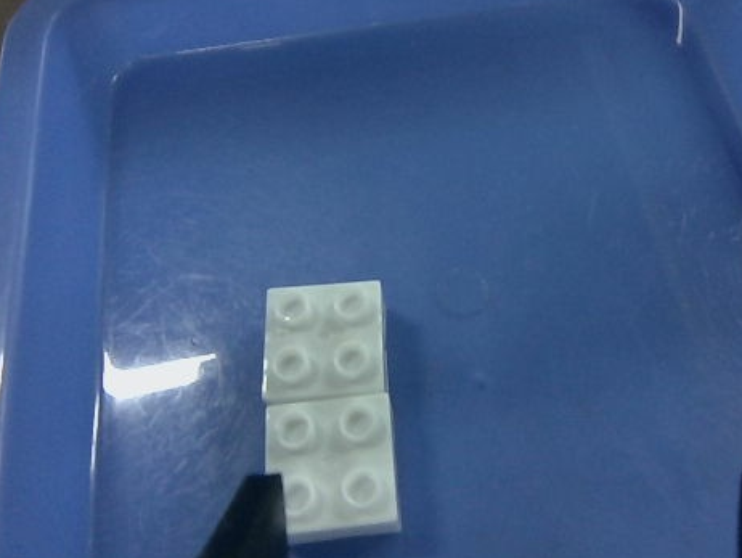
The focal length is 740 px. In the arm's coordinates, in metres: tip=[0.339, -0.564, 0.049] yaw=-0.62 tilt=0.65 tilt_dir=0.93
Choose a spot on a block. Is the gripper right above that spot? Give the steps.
Block: pixel (330, 447)
Where the gripper would land: (498, 528)
Offset right in the image ~ -0.043 m
Offset up in the image ~ 0.016 m
Image right, in the arm's axes = (cos(yaw), sin(yaw)) = (cos(-0.62), sin(-0.62)) = (0.814, -0.581)
Image up, in the arm's axes = (-sin(yaw), cos(yaw)) = (0.581, 0.814)
Move = offset right * image right + offset up * image up = -0.043 * (0.814, -0.581) + 0.016 * (0.581, 0.814) = (-0.026, 0.038) m
Goal = tip + move = (0.339, -0.564) + (-0.026, 0.038) = (0.313, -0.526) m
Length of the move = sqrt((-0.026)**2 + 0.038**2) = 0.046 m
Lined up (within 0.02 m)? 0.046 >= 0.02, so no
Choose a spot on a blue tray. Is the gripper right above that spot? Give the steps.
Blue tray: pixel (580, 123)
Where the gripper would land: (498, 528)
Offset right in the image ~ 0.035 m
Offset up in the image ~ 0.132 m
Image right, in the arm's axes = (cos(yaw), sin(yaw)) = (cos(-0.62), sin(-0.62)) = (0.814, -0.581)
Image up, in the arm's axes = (-sin(yaw), cos(yaw)) = (0.581, 0.814)
Move = offset right * image right + offset up * image up = 0.035 * (0.814, -0.581) + 0.132 * (0.581, 0.814) = (0.105, 0.087) m
Goal = tip + move = (0.339, -0.564) + (0.105, 0.087) = (0.444, -0.477) m
Length of the move = sqrt(0.105**2 + 0.087**2) = 0.136 m
Lined up (within 0.02 m)? 0.136 >= 0.02, so no
